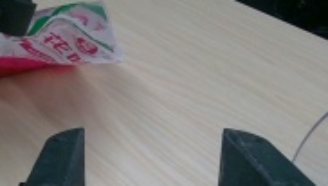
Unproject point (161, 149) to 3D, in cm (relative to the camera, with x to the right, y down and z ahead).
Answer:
(-0.3, 5.0, 34.8)

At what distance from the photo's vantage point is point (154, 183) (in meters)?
0.314

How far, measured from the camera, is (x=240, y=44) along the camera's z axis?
1.730ft

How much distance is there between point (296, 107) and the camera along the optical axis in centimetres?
42.4

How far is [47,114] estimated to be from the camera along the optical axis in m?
0.370

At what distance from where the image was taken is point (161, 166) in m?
0.330

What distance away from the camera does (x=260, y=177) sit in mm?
81

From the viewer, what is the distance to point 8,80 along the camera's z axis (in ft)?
1.346

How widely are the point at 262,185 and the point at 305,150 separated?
0.261 feet

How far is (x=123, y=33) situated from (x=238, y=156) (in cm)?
44.3

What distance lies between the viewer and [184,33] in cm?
53.5

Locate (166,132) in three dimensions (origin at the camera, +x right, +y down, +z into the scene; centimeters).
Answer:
(0.2, 3.8, 36.8)

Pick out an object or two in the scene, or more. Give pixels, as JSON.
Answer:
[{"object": "packet", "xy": [45, 45]}]

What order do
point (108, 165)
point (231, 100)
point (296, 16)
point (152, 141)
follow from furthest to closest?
point (296, 16) > point (231, 100) > point (152, 141) > point (108, 165)

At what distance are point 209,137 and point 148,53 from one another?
0.160 meters

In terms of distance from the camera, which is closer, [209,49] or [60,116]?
[60,116]

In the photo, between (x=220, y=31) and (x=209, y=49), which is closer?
(x=209, y=49)

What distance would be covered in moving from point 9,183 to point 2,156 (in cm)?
3.3
